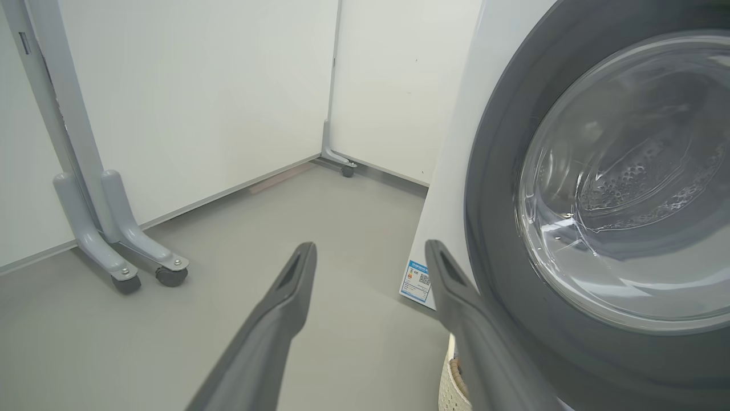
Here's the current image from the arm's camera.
Behind pixel (533, 168), at a greater camera distance, sits pixel (327, 310), by 17 cm.
Seen from the camera, of pixel (434, 342) and pixel (309, 137) the further one is pixel (309, 137).
The z-distance from the camera to pixel (600, 128) is 36 cm.
Looking through the camera, pixel (377, 268) is about 68 cm away.
The range from the camera to pixel (498, 87) is 36 cm.
